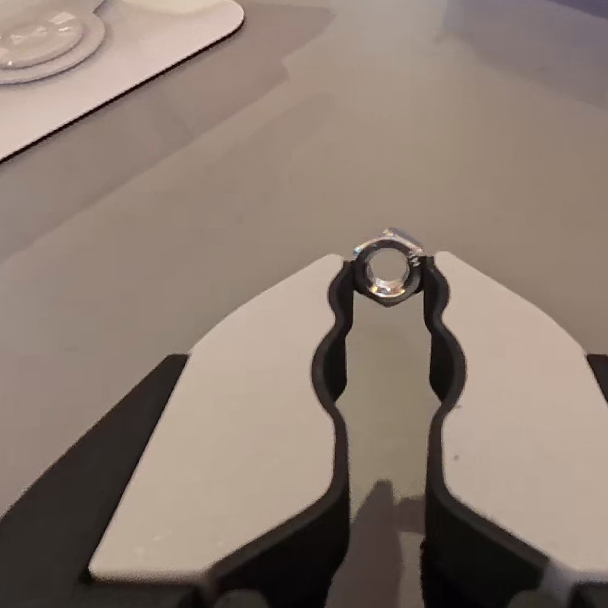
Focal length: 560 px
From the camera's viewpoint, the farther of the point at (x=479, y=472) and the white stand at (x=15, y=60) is the white stand at (x=15, y=60).
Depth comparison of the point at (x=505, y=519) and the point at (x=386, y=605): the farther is the point at (x=386, y=605).
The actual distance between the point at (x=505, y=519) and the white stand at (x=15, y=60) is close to 39.0 cm.
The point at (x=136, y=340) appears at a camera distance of 23.4 cm.
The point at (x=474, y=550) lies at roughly 6.6 cm from the camera.
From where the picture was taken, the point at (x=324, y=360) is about 9.4 cm away.
